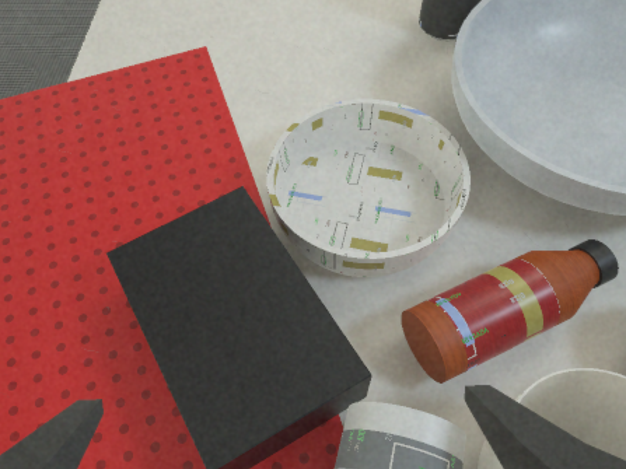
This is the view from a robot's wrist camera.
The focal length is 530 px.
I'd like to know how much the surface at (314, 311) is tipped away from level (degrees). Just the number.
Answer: 0
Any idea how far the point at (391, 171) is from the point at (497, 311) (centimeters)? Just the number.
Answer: 15.6
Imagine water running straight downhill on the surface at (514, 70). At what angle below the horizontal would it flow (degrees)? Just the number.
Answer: 27
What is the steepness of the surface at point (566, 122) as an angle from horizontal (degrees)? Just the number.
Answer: 0
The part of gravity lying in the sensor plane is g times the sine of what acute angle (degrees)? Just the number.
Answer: 32
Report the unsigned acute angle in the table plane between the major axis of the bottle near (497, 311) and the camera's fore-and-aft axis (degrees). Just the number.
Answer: 65
